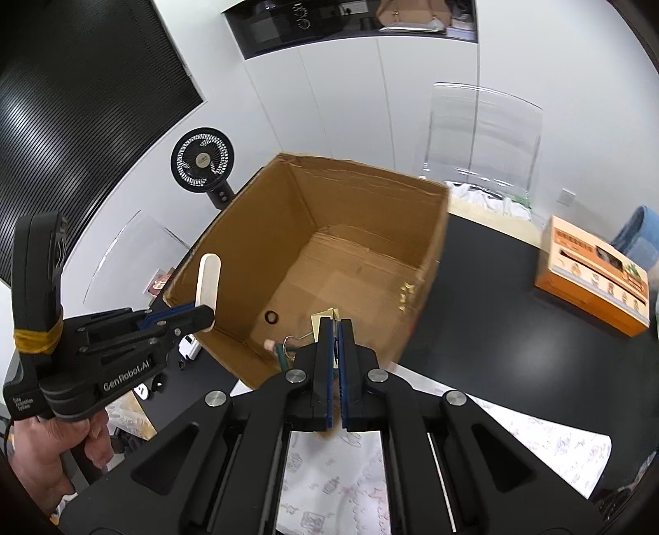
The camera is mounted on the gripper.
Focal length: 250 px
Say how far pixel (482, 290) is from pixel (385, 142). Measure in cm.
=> The distance is about 109.4 centimetres.
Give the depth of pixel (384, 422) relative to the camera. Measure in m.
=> Estimated at 0.067 metres.
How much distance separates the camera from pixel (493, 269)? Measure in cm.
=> It's about 41.6 centimetres away.
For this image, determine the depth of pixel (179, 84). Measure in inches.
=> Estimated at 35.5 inches.
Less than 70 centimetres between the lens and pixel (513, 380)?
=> Yes.
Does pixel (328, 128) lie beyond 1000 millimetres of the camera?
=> Yes.
